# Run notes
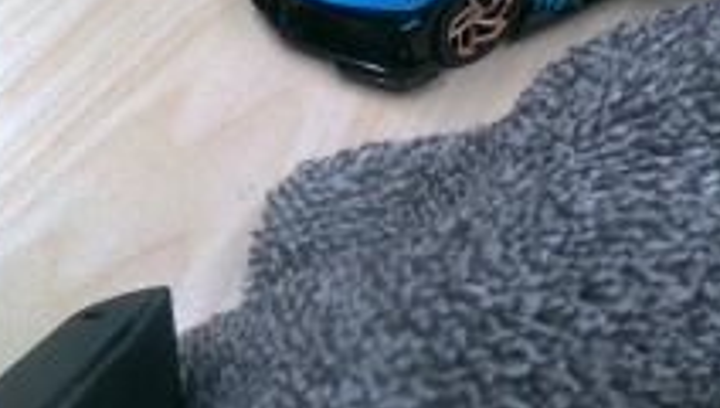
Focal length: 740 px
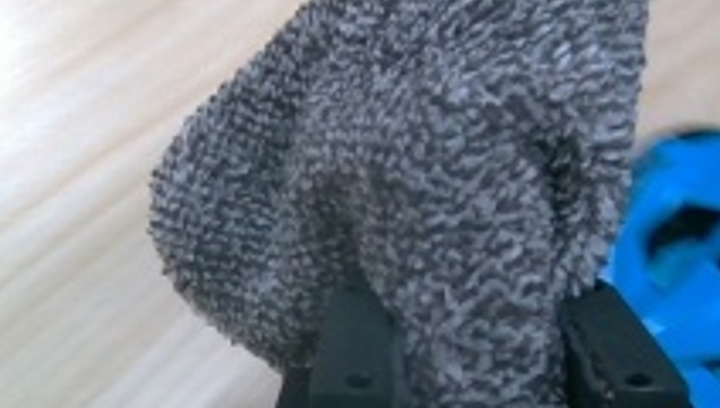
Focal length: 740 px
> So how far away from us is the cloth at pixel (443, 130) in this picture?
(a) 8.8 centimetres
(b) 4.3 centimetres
(a) 8.8 centimetres
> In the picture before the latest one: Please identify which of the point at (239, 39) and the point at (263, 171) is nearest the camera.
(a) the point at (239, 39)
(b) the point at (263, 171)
(b) the point at (263, 171)
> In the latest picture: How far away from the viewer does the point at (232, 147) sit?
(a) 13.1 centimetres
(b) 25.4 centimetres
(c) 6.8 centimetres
(a) 13.1 centimetres
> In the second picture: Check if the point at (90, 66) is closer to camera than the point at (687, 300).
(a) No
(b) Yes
(a) No
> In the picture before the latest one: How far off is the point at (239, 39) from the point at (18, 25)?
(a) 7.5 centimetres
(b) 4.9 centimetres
(b) 4.9 centimetres
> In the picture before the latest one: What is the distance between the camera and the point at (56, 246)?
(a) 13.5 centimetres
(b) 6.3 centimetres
(a) 13.5 centimetres
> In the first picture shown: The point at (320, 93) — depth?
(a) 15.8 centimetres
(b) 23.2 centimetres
(a) 15.8 centimetres
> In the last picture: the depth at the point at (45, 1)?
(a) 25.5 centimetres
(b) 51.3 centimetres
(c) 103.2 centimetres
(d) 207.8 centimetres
(a) 25.5 centimetres
